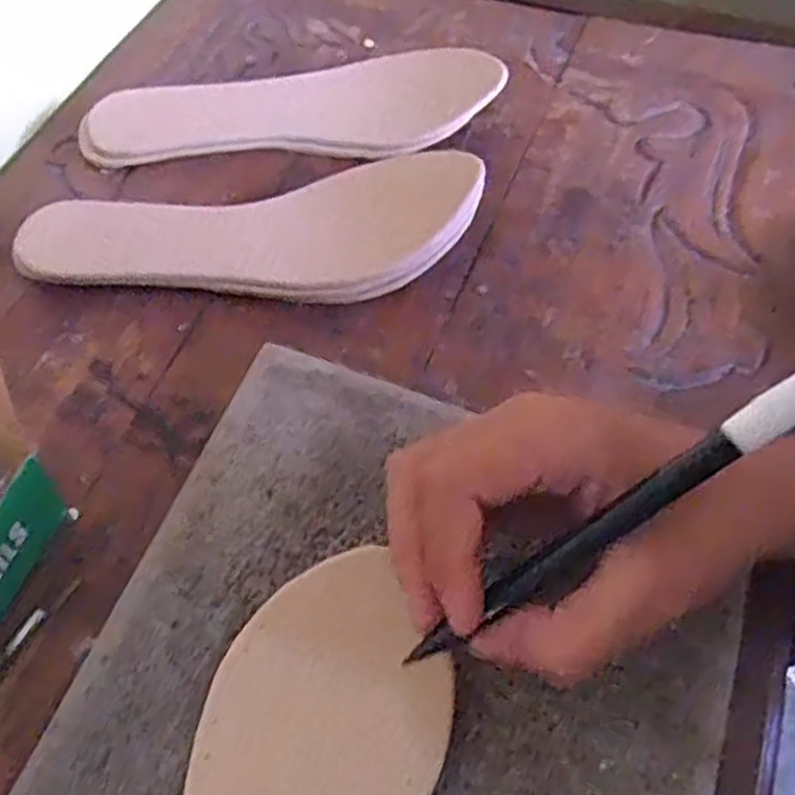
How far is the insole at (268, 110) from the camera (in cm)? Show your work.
Opposite edges: (79, 143), (507, 82)
Actual size: about 24.9 cm
Apparent size = sqrt((507 - 79)^2 + (143 - 82)^2) = 432 px
Focal length: about 770 px
Distance from the camera = focal length * actual size / apparent size = 770 * 24.9 / 432 = 44.4 cm
